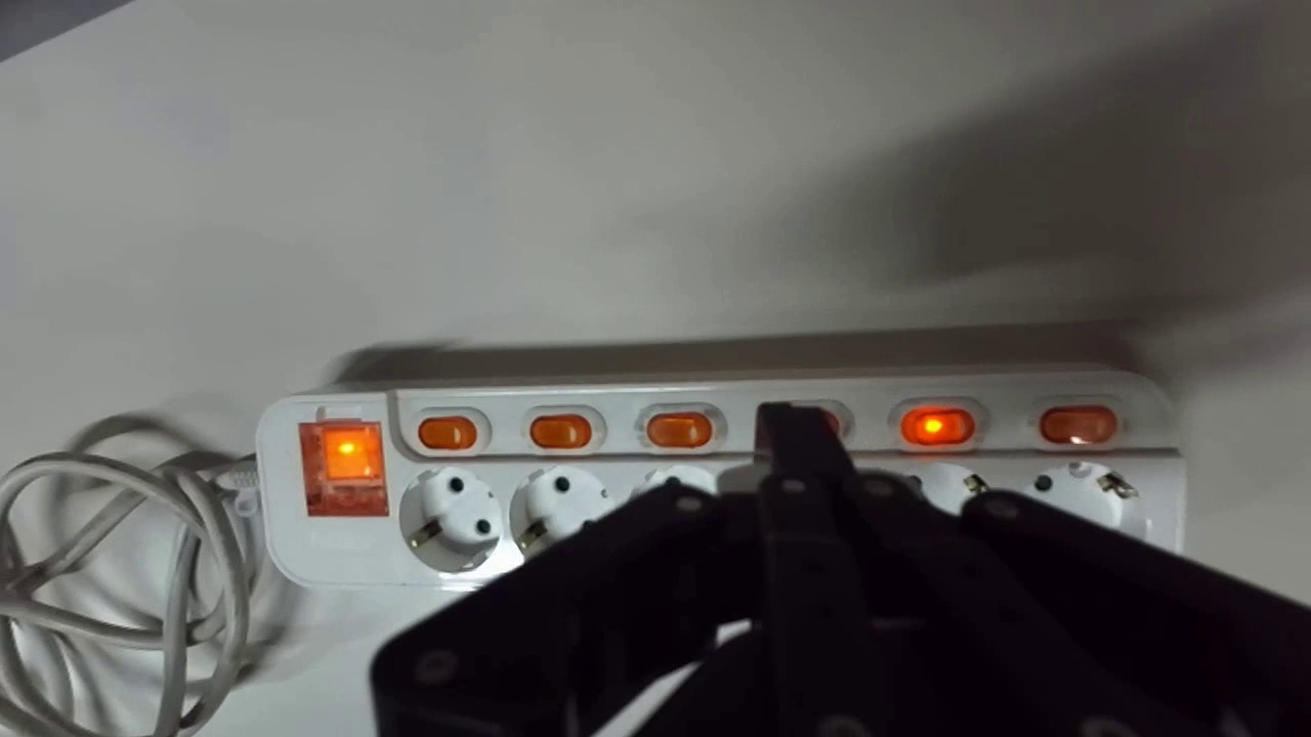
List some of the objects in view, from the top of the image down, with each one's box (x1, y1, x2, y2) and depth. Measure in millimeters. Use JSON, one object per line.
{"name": "white power strip", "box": [257, 368, 1185, 590], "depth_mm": 286}
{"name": "coiled grey cable", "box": [0, 452, 258, 737], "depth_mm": 303}

